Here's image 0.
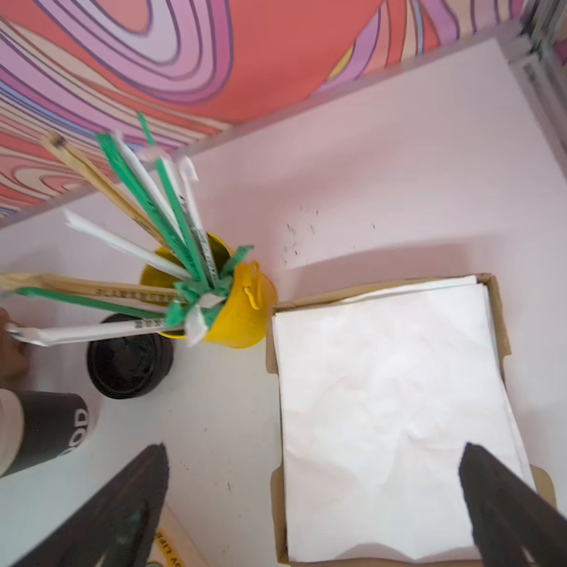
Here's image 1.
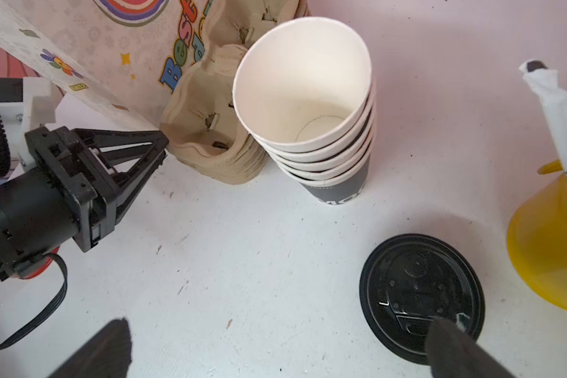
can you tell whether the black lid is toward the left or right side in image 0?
left
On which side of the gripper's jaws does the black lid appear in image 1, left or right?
right
